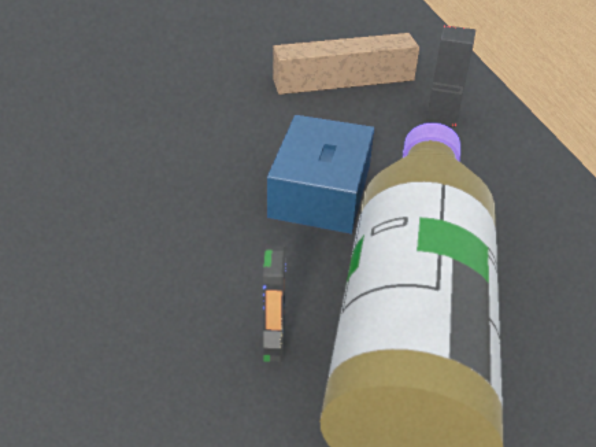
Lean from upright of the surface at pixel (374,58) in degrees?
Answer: 1 deg
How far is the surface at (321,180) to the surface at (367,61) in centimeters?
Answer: 14.8 cm
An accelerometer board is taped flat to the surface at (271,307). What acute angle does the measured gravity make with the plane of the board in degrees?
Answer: 0 deg
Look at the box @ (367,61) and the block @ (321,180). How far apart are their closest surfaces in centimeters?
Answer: 6.9 cm
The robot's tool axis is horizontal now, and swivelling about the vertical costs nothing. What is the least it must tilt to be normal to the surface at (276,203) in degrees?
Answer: 0 deg
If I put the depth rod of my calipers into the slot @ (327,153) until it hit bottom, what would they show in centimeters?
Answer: 0.3 cm
